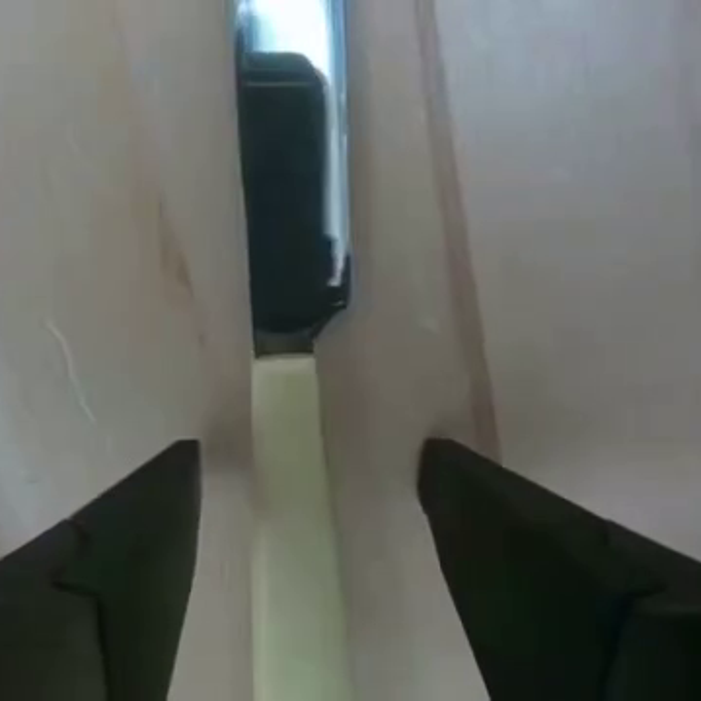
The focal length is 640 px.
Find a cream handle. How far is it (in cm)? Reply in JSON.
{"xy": [298, 602], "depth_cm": 9.9}
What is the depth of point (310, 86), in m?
0.077
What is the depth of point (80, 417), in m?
0.098
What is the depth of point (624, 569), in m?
0.063
